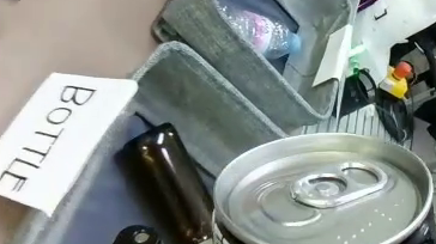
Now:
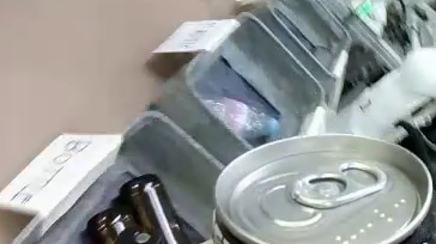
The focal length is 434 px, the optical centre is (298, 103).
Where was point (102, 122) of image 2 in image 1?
[101, 48]
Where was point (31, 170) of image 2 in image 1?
[19, 133]
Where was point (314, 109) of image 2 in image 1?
[340, 27]
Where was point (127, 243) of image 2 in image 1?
on the gripper
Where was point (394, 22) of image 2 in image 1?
out of view
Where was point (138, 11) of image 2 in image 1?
out of view
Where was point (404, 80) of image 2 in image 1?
out of view
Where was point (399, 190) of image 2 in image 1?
on the gripper
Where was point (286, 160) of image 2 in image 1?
moved
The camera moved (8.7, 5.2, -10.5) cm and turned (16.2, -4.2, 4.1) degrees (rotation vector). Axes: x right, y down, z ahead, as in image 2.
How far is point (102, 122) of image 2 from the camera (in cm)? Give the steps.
In image 1: (101, 48)
Lens distortion: too large to triangulate
Estimated depth ≈ 53.9 cm
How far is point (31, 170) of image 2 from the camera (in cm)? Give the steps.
In image 1: (19, 133)
Lens distortion: too large to triangulate
Estimated depth ≈ 39.9 cm
